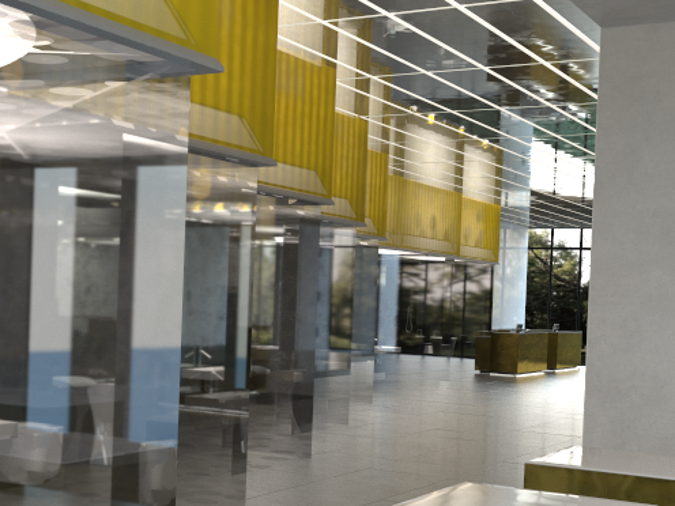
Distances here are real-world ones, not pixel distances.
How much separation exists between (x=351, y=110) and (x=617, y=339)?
399 inches

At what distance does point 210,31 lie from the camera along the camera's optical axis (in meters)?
7.45

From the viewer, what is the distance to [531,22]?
49.4ft

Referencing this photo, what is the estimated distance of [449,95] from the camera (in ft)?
66.5

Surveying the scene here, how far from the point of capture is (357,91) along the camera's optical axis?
19.9 m

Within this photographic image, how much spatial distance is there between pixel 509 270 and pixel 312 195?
3471 cm

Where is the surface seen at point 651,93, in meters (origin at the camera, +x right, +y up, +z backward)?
(3.11, 1.61, -12.76)

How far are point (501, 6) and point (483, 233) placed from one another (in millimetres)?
26681

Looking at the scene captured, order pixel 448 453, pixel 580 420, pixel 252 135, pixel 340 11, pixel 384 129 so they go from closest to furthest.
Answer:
pixel 252 135 < pixel 340 11 < pixel 448 453 < pixel 384 129 < pixel 580 420

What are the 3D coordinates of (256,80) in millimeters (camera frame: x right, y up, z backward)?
(-875, 1821, -12494)

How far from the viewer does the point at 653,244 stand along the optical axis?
12.7 metres

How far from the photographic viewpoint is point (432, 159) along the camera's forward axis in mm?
29178

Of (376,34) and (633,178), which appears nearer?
(633,178)

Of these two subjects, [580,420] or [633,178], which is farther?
[580,420]

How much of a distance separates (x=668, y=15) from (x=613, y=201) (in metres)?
1.90

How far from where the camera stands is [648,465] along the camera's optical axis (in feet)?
33.2

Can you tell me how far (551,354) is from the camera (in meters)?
47.0

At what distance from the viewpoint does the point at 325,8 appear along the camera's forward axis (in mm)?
14300

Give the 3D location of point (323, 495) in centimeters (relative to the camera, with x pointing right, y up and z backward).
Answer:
(-20, -300, -1439)

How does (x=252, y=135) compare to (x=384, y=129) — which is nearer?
(x=252, y=135)

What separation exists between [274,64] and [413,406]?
16.3 m

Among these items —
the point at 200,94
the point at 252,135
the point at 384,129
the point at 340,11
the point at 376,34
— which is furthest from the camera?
the point at 384,129

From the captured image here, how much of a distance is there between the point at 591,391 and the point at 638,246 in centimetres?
157
